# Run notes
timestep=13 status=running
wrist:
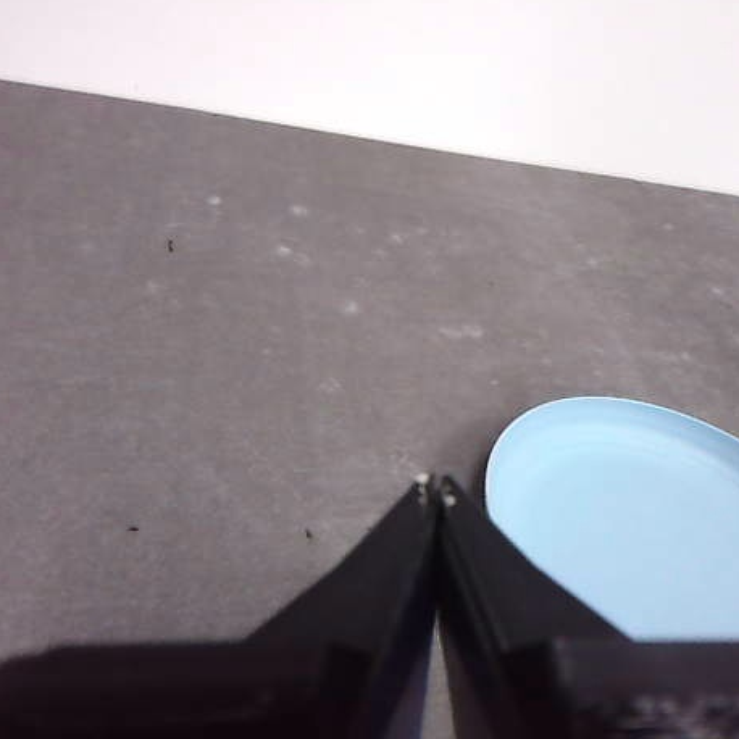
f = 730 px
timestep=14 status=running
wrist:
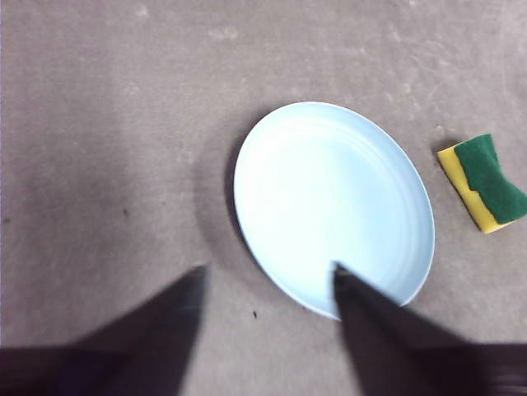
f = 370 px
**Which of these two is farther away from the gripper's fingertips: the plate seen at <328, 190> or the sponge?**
sponge

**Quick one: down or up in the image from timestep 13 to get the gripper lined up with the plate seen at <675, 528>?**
down

